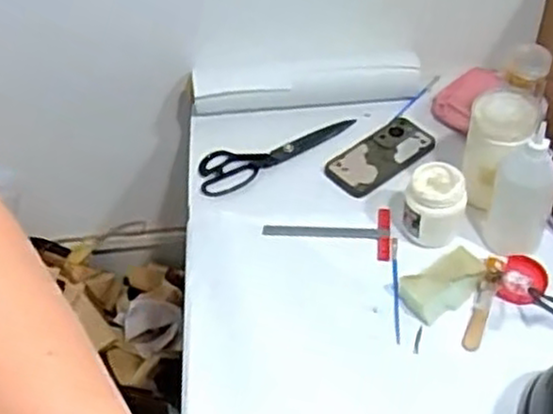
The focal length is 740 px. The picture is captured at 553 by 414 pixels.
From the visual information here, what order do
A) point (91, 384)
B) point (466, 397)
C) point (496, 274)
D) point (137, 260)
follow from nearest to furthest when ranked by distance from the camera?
1. point (91, 384)
2. point (466, 397)
3. point (496, 274)
4. point (137, 260)

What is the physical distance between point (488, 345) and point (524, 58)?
14.76 inches

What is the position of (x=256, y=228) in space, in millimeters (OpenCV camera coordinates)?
(-27, 29, 1008)

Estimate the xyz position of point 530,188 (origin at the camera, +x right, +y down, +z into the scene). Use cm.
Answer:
(31.1, -2.3, 89.0)

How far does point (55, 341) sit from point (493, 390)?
58.0cm

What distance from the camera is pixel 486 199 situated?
1005mm

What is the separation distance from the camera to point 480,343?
0.86 metres

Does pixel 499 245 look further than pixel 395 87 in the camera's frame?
No

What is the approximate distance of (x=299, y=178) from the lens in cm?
106.6

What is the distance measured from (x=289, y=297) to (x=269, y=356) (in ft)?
0.26

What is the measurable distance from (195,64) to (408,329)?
1.738ft

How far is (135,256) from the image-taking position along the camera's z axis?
1487mm

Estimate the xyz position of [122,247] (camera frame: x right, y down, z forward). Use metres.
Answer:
(-0.301, 0.081, 1.476)

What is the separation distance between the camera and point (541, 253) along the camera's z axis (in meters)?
0.94

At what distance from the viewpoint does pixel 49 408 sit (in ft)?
1.15

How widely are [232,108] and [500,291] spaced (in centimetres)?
51.1

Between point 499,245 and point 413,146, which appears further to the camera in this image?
point 413,146

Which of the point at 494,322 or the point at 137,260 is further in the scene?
the point at 137,260

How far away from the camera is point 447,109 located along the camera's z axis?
1111 millimetres

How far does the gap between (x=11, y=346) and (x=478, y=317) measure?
0.64 meters

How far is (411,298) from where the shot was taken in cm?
88.7

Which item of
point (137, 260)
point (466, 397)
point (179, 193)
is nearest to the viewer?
point (466, 397)

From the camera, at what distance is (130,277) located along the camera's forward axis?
4.995 feet
